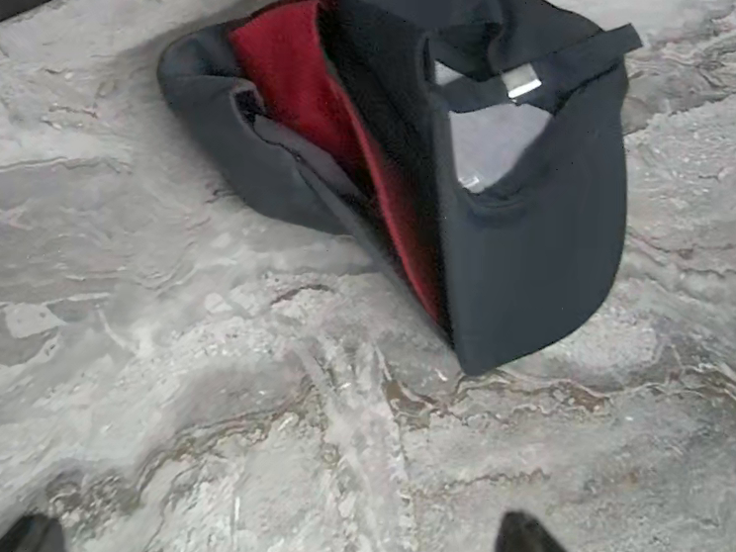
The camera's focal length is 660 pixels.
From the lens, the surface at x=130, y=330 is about 0.376 m away.
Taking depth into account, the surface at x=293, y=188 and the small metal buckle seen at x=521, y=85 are 0.156 m apart.
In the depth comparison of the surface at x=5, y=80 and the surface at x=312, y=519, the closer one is the surface at x=312, y=519.
